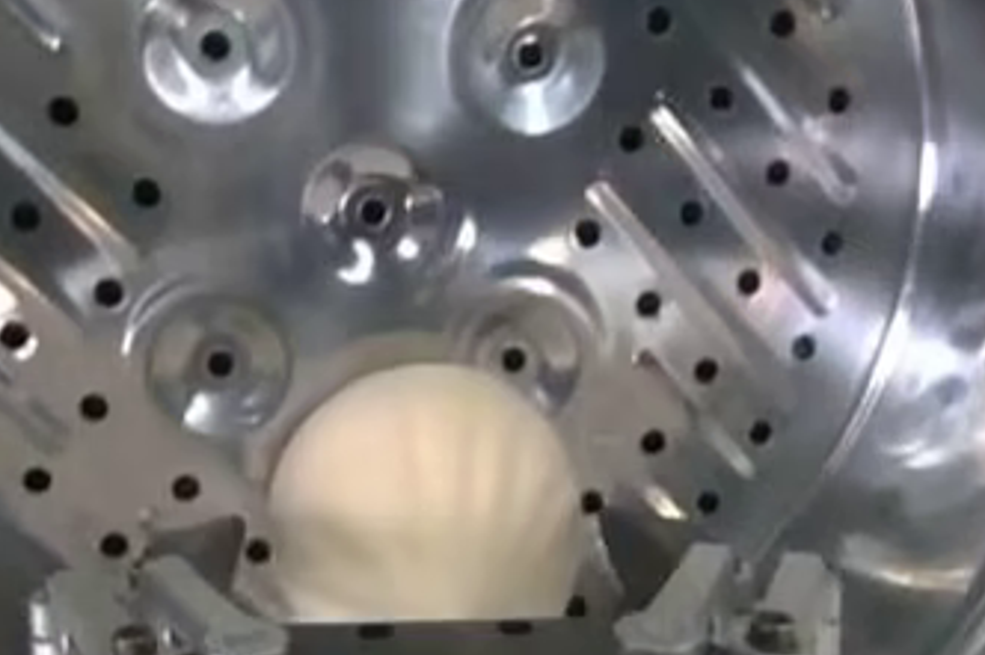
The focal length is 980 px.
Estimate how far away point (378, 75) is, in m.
0.224
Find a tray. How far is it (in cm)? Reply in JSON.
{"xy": [781, 211], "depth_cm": 24.7}
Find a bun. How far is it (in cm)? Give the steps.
Position in the image: (422, 490)
Endpoints: (271, 495), (582, 489)
Size in the image = √((582 - 271)² + (495 - 489)²) = 311 px
Physical size ≈ 7.8 cm
Distance = focal length × physical size / size in the image = 980 × 7.8 / 311 = 24.6 cm
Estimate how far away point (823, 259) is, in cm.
25.0
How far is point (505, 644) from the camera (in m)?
0.165
